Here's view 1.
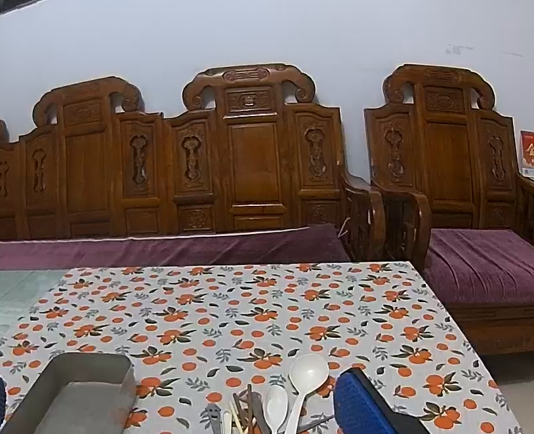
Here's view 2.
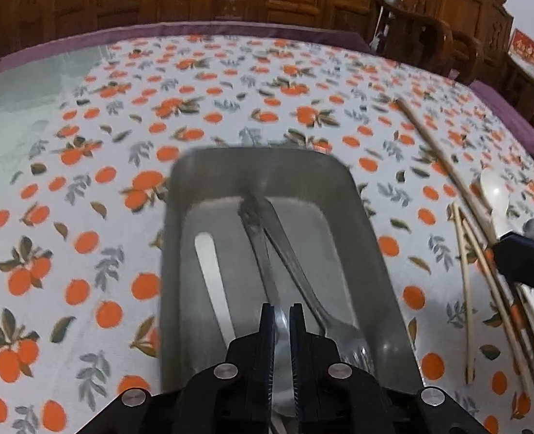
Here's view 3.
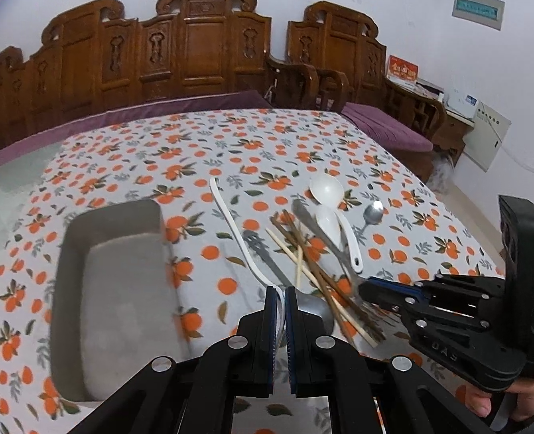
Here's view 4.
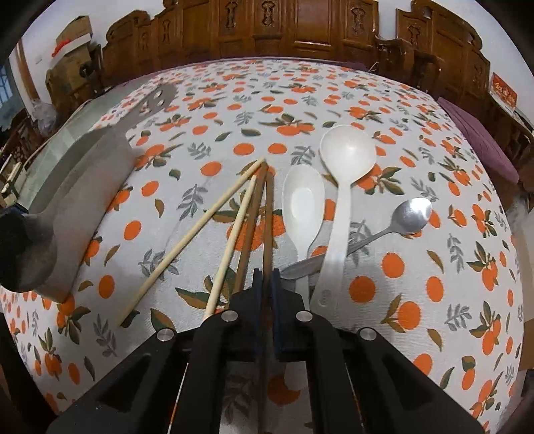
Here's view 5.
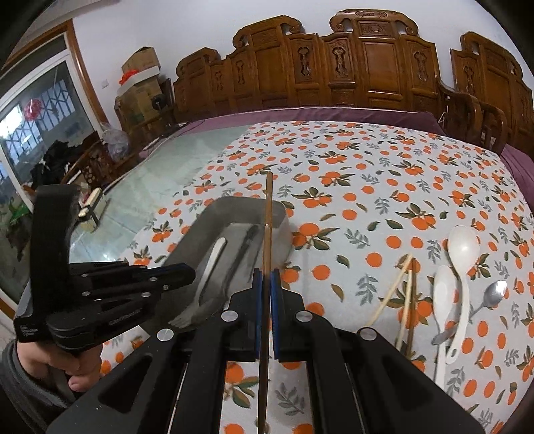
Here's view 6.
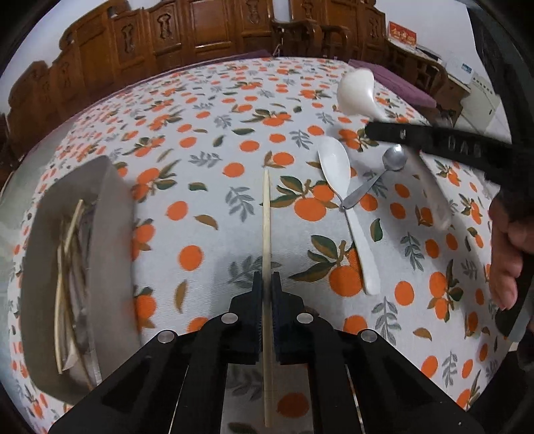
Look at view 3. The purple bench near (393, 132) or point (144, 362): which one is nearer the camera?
point (144, 362)

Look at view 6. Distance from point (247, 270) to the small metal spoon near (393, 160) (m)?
0.20

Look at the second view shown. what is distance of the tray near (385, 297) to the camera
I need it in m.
0.16

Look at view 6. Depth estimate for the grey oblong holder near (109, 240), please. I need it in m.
0.12

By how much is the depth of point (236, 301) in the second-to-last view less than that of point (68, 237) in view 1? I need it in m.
1.50

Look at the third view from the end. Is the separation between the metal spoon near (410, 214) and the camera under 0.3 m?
yes

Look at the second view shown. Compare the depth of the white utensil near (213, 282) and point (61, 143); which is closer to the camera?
white utensil near (213, 282)

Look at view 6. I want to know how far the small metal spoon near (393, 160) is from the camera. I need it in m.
0.20

